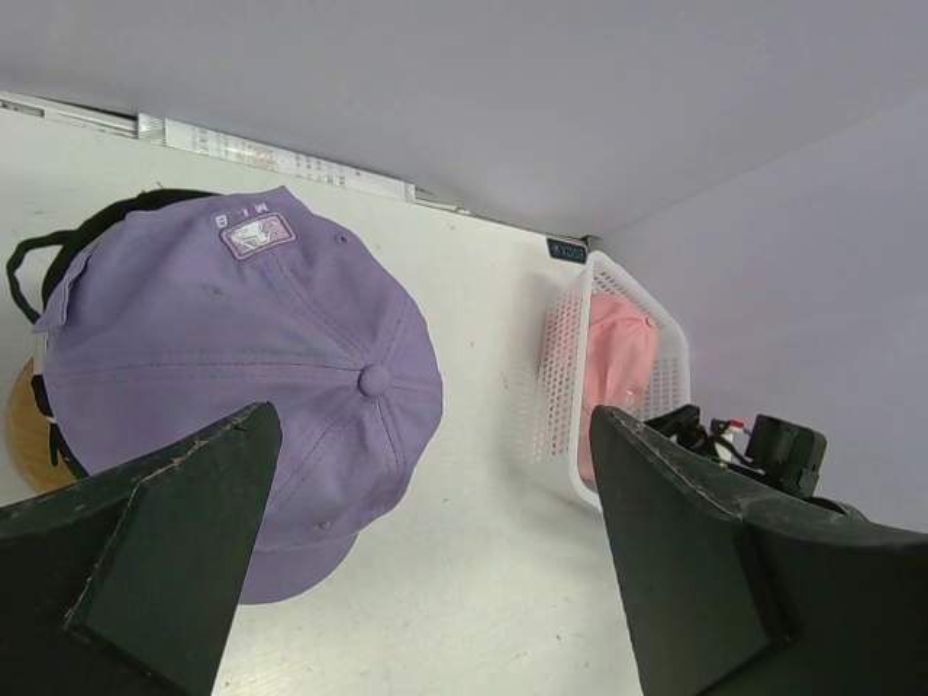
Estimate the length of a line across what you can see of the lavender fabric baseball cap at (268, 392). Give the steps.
Physical size ~ 18.0 cm
Endpoints: (91, 244), (398, 501)
Apparent size = sqrt((398 - 91)**2 + (501 - 244)**2) = 400 px
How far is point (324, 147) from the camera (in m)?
0.624
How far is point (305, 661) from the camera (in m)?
0.475
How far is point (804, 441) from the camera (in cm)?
61.1
